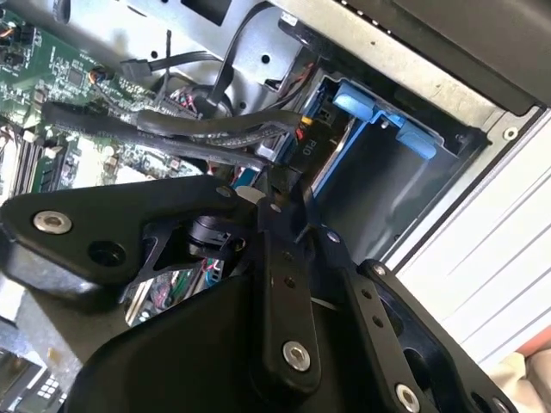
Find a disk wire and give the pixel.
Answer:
(298, 146)

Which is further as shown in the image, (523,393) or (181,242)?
(523,393)

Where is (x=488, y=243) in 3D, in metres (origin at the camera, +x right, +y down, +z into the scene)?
(0.210, 0.037, 0.331)

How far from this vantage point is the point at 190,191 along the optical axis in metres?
0.101

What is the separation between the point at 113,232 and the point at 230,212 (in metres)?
0.038

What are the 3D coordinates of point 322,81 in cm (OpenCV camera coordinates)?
(1.9, -5.0, 13.7)

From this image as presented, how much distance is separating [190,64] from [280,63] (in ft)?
0.386

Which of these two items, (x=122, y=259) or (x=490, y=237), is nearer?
(x=122, y=259)

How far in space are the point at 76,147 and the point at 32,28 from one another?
0.095m

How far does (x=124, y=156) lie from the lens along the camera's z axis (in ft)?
0.994

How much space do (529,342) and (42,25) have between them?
62.9 centimetres

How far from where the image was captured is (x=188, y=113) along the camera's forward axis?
277 millimetres

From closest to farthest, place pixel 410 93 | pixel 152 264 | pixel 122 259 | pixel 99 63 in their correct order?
pixel 122 259
pixel 152 264
pixel 410 93
pixel 99 63

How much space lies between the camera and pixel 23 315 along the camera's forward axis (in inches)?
2.67

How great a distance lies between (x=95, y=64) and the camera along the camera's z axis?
0.888 feet

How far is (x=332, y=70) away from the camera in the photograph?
0.150 metres

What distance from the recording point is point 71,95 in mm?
283

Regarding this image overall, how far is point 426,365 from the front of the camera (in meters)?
0.090
